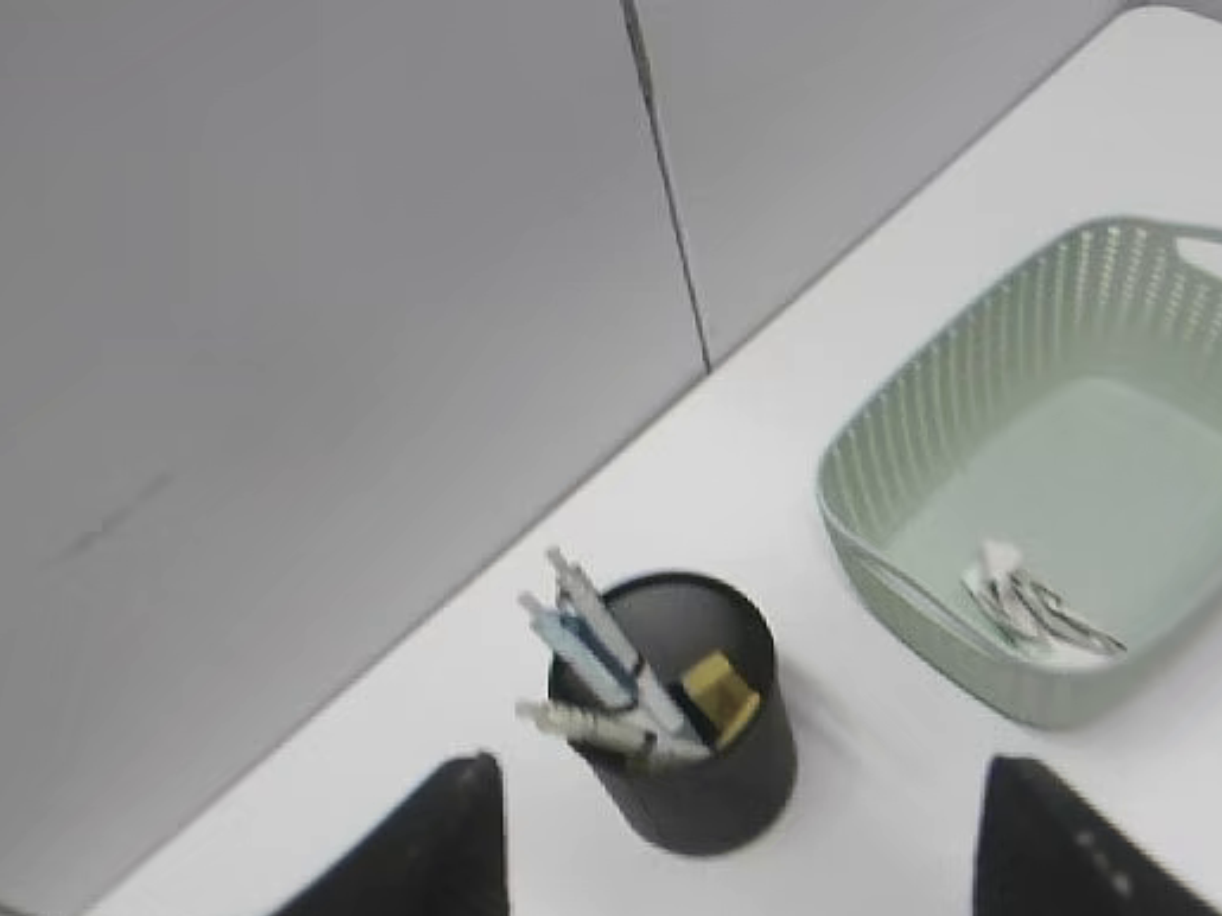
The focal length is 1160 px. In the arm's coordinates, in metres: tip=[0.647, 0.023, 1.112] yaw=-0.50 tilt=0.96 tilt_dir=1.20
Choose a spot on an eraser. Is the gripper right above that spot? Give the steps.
Eraser: pixel (717, 689)
Spot straight below the gripper: below the image
Gap right in the image ≈ -0.048 m
Gap up in the image ≈ 0.144 m
Image right, in the arm's axes = (cos(yaw), sin(yaw)) = (cos(-0.50), sin(-0.50)) = (0.878, -0.479)
Image up, in the arm's axes = (-sin(yaw), cos(yaw)) = (0.479, 0.878)
Move = gap right * image right + gap up * image up = -0.048 * (0.878, -0.479) + 0.144 * (0.479, 0.878) = (0.027, 0.149) m
Goal = tip + move = (0.647, 0.023) + (0.027, 0.149) = (0.674, 0.172) m
Length of the move = sqrt(0.027^2 + 0.149^2) = 0.151 m
Lined up (within 0.02 m)? 0.151 >= 0.02, so no
